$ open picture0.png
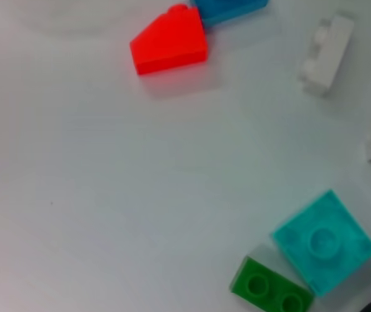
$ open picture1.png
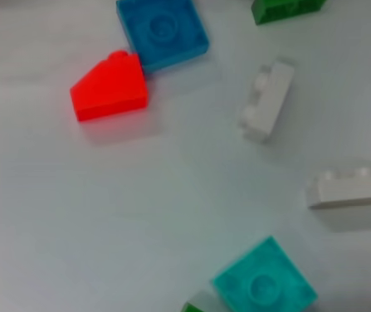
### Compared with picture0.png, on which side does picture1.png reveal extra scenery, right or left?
Right

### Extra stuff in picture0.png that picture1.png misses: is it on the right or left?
Left

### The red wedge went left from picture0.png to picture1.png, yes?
Yes

